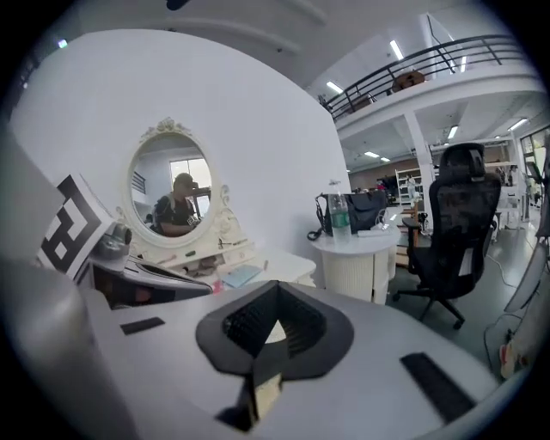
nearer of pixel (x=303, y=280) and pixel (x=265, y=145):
pixel (x=303, y=280)
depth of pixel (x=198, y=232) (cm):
61.7
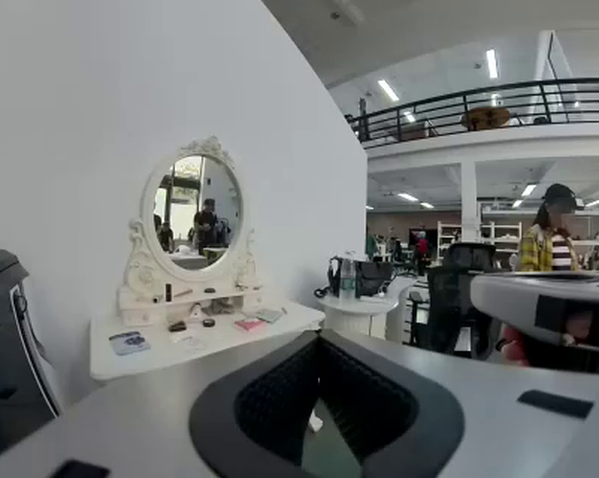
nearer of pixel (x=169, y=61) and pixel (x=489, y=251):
pixel (x=169, y=61)
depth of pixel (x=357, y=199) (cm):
215.9
